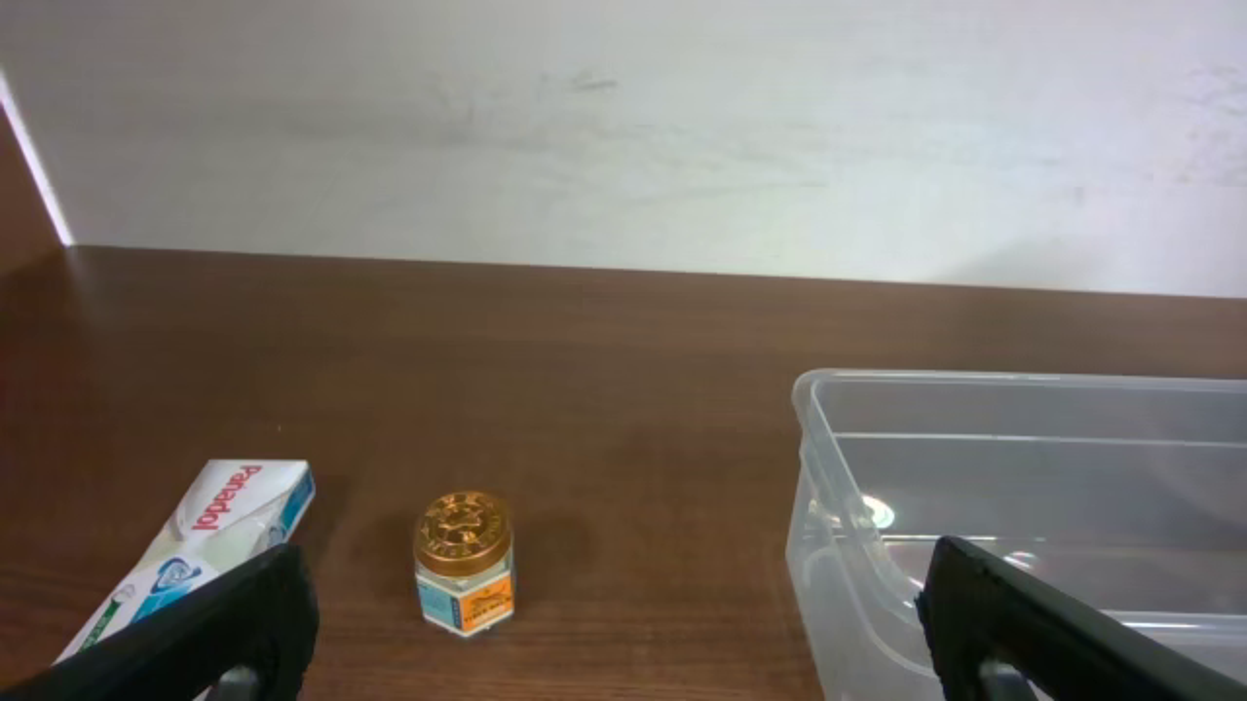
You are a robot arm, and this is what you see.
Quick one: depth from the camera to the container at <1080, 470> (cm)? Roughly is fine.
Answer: 31 centimeters
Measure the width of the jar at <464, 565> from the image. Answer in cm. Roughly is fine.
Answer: 4 centimeters
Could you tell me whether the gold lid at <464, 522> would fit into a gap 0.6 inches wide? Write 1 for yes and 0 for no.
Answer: 0
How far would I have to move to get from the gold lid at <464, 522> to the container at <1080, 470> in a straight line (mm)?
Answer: 294 millimeters
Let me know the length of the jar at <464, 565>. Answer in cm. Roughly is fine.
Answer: 6 centimeters
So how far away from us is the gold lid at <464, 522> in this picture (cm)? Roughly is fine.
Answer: 26 centimeters
